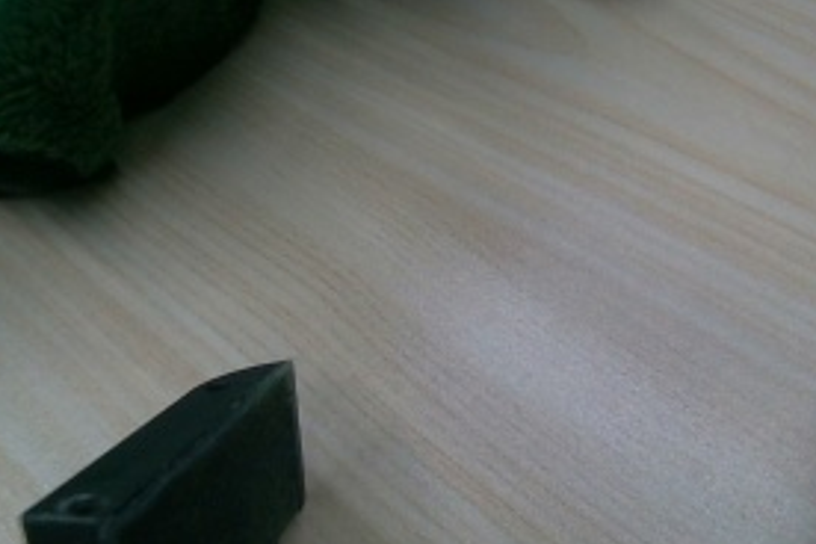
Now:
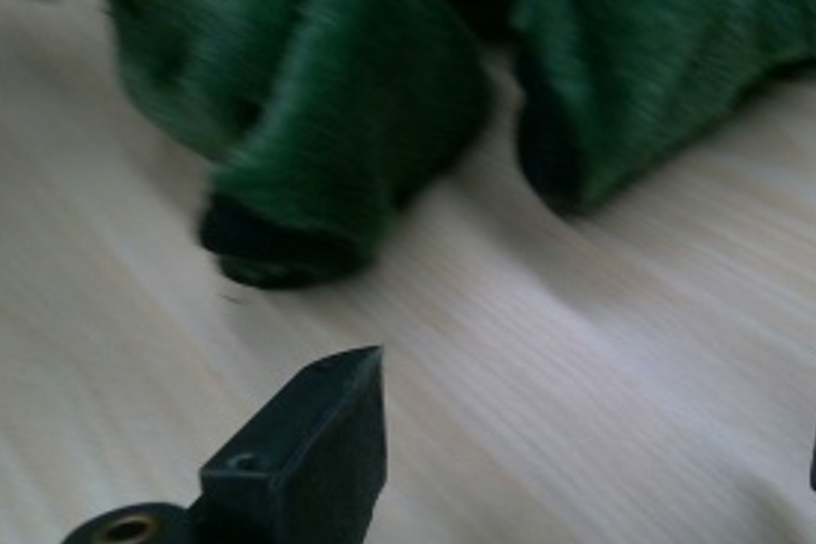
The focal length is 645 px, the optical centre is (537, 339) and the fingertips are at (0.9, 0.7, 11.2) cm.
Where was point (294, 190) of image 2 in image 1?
out of view
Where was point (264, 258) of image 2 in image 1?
out of view
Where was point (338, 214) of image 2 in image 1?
[55, 135]
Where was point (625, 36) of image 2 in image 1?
out of view
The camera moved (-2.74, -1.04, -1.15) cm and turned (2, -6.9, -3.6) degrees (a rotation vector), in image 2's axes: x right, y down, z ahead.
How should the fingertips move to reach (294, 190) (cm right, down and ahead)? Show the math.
In image 1: out of view, so can't triangulate
Depth ≈ 12.5 cm
Right of the camera = (x − centre x) × depth / focal length = (294 − 537) × 12.5 / 645 = -4.7 cm
Down from the camera = (y − centre y) × depth / focal length = (190 − 339) × 12.5 / 645 = -2.9 cm
From the fingertips = (right, down, depth) − fingertips = (-4.7, -2.9, 12.5) − (0.9, 0.7, 11.2) = (-5.6, -3.6, 1.3) cm
Between the fingers? no
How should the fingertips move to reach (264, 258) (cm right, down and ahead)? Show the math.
In image 1: out of view, so can't triangulate
Depth ≈ 13.1 cm
Right of the camera = (x − centre x) × depth / focal length = (264 − 537) × 13.1 / 645 = -5.5 cm
Down from the camera = (y − centre y) × depth / focal length = (258 − 339) × 13.1 / 645 = -1.6 cm
From the fingertips = (right, down, depth) − fingertips = (-5.5, -1.6, 13.1) − (0.9, 0.7, 11.2) = (-6.4, -2.3, 1.9) cm
Between the fingers? no
